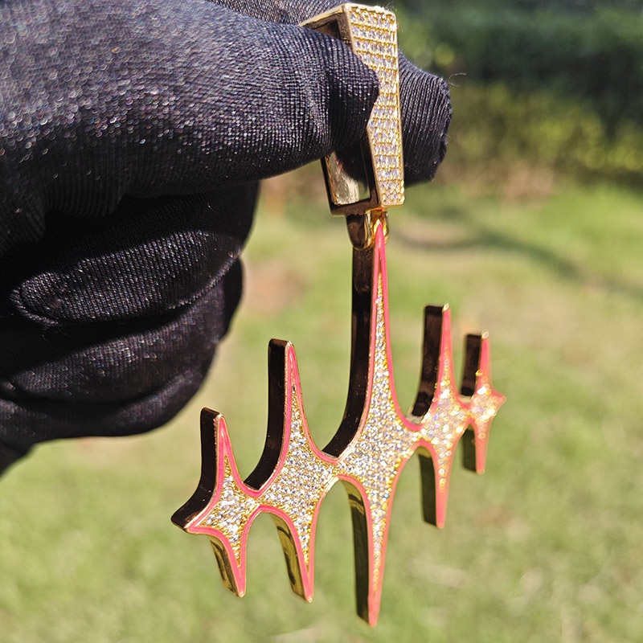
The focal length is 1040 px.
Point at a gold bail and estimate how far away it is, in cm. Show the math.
Pixel: (382, 138)
Edges: (367, 8), (367, 244)
Size in pixels = 244 − 8 = 236 px
Physical size ≈ 3.2 cm
Distance from the camera = focal length × physical size / size in pixels = 1040 × 3.2 / 236 = 14.1 cm
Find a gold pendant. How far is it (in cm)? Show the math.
Pixel: (370, 380)
Edges: (312, 597), (394, 18)
Size in pixels = √((394 − 312)² + (597 − 18)²) = 585 px
Physical size ≈ 8.5 cm
Distance from the camera = focal length × physical size / size in pixels = 1040 × 8.5 / 585 = 15.1 cm
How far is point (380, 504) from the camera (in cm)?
16.1
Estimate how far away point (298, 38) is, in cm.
12.9
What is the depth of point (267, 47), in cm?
12.7
